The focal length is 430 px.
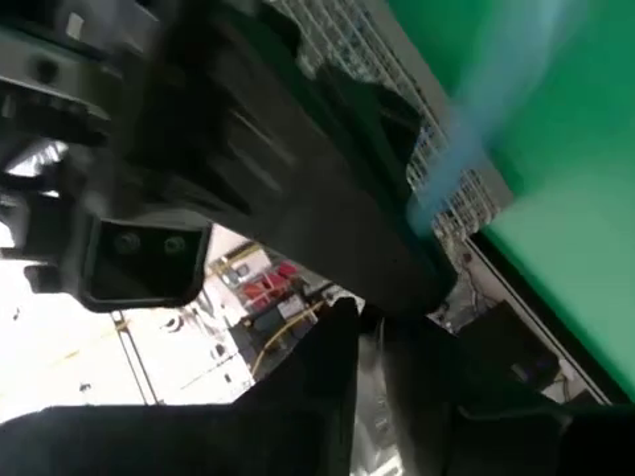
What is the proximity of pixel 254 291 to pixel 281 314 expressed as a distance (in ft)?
0.842

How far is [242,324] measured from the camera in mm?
3012

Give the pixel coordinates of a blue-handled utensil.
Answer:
[491,98]

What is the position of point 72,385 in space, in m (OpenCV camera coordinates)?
(-1.736, 1.046, 3.083)

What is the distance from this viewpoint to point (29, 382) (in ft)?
10.123

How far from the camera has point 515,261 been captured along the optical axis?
17.47 inches

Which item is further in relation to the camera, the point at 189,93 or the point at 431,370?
the point at 189,93

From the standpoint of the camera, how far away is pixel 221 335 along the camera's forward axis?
3.135 metres

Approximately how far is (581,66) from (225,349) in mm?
3108

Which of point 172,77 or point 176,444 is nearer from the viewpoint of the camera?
point 176,444

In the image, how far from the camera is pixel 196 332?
3129 mm

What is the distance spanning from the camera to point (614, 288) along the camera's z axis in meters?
0.327

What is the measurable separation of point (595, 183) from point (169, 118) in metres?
0.297

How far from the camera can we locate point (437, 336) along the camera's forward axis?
0.256 feet

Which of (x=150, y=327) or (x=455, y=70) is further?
(x=150, y=327)

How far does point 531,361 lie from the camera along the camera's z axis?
2245 mm

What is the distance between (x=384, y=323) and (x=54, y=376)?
12.020ft

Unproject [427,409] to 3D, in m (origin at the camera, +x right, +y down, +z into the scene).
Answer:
(0.018, 0.028, 0.070)
